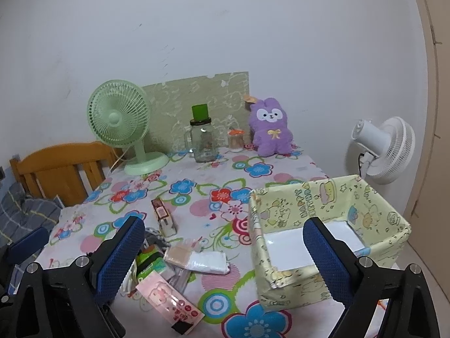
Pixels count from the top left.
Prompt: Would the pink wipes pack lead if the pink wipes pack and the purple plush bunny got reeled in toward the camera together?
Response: yes

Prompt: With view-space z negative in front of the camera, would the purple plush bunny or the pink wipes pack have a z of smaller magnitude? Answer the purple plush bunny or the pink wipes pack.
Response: the pink wipes pack

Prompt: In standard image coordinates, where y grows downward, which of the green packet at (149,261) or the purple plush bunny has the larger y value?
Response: the green packet

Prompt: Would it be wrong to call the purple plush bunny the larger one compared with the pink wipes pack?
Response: no

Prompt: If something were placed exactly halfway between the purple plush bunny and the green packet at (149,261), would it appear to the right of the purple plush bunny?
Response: no

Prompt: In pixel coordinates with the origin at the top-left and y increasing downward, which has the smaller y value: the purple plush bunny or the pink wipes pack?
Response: the purple plush bunny

